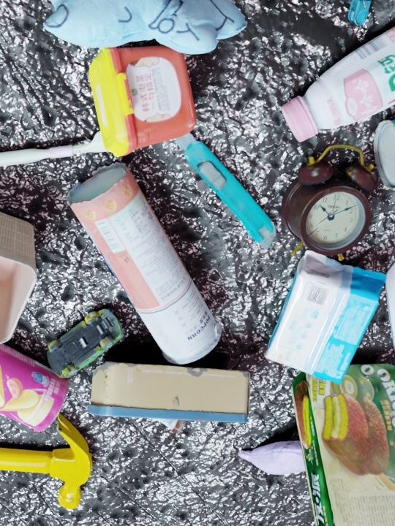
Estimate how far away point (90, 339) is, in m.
0.719
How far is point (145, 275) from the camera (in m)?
0.652
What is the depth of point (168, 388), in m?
0.711
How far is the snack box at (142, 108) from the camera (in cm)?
59.7
